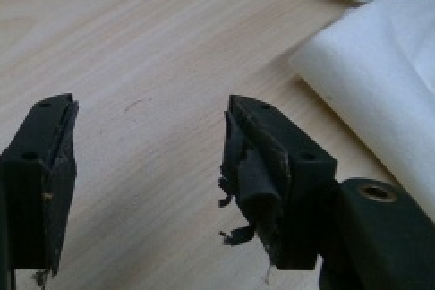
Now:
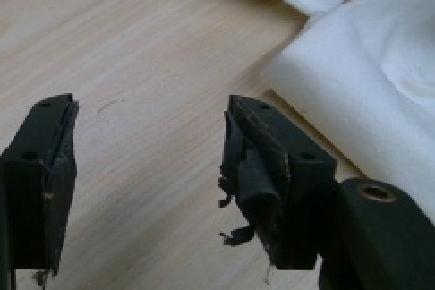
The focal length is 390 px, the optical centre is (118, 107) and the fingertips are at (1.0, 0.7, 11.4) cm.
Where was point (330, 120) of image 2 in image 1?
[354, 108]
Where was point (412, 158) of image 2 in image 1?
[434, 150]
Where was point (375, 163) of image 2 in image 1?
[395, 153]
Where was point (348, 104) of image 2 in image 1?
[374, 93]
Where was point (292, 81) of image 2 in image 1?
[320, 67]
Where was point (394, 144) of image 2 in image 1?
[417, 134]
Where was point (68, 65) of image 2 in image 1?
[97, 61]
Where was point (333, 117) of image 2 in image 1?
[358, 104]
